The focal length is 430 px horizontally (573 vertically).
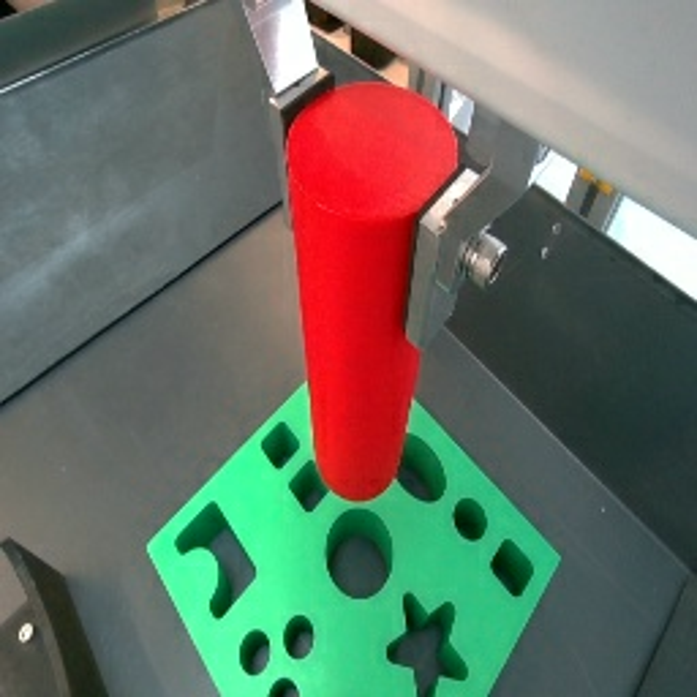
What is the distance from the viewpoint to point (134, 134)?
49.8cm

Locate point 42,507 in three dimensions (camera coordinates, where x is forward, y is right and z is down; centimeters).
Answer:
(39.8, -28.2, 11.3)

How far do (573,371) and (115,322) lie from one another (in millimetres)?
496

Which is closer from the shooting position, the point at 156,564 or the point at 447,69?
the point at 447,69

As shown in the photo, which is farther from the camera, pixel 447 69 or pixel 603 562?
pixel 603 562

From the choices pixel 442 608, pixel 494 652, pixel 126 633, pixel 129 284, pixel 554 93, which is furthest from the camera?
pixel 129 284

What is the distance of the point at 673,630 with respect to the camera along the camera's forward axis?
337 millimetres

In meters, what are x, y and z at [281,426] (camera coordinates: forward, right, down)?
(0.384, -0.053, 0.053)

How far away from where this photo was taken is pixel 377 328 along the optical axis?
13.9cm

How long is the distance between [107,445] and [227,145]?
0.316m

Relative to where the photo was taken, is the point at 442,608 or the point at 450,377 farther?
the point at 450,377

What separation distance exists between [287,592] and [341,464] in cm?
15.5

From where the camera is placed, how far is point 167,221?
526mm

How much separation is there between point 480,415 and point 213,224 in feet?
1.225

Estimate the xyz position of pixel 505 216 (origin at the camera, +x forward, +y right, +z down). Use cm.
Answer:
(38.1, 14.8, -8.9)

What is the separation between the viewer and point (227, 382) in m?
0.464

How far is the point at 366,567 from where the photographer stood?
14.53 inches

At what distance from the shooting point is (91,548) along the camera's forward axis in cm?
38.1

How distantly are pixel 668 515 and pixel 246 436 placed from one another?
0.389 meters

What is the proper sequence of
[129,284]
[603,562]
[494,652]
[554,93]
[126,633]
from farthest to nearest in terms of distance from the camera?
1. [129,284]
2. [603,562]
3. [126,633]
4. [494,652]
5. [554,93]

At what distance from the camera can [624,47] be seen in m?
0.058

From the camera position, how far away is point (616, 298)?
1.098 ft

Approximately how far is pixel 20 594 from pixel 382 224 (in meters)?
0.421
